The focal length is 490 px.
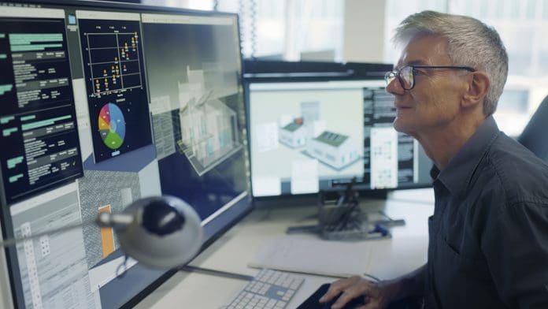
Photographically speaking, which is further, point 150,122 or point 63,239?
point 150,122

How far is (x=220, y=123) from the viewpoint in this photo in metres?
1.39

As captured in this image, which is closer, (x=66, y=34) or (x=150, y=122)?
(x=66, y=34)

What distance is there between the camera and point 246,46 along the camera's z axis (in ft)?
6.17

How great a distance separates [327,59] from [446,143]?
0.95 metres

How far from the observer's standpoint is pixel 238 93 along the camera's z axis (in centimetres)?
149

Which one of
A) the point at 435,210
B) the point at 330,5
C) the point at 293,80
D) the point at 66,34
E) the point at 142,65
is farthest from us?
the point at 330,5

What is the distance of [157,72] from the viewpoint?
1102 millimetres

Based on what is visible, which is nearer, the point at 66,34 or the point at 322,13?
the point at 66,34

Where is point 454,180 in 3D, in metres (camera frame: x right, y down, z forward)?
(0.40, 0.06, 1.08)

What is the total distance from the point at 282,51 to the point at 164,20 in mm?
1936

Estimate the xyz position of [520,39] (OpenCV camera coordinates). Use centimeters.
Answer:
(160, -75, 318)

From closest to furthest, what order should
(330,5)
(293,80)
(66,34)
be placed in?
(66,34), (293,80), (330,5)

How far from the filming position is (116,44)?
98 cm

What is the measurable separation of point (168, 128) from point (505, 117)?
8.85ft

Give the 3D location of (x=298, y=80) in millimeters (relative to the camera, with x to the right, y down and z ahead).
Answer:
(75, -232, 1525)

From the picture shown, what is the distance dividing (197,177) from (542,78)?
9.18ft

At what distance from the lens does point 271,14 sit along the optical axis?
301 centimetres

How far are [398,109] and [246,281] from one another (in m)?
0.58

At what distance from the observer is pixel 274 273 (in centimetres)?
126

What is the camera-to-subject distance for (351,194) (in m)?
1.60

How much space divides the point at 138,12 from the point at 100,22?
0.13m

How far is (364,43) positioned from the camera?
261 cm
